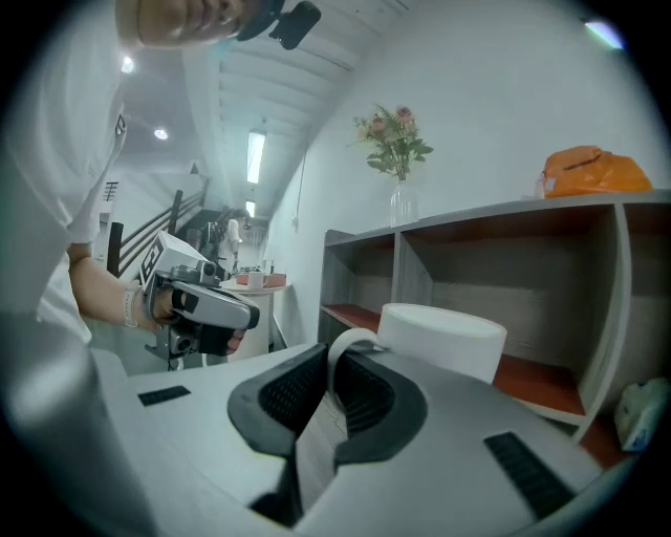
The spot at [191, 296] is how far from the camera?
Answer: around 121 mm
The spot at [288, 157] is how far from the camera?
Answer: around 2105 mm
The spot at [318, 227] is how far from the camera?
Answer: around 1003 mm
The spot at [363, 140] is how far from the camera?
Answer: around 301 mm
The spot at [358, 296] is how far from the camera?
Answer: around 562 mm
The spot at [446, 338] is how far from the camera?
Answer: around 69 mm
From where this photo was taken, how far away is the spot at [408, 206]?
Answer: around 310 mm
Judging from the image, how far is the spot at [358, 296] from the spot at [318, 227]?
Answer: around 601 mm
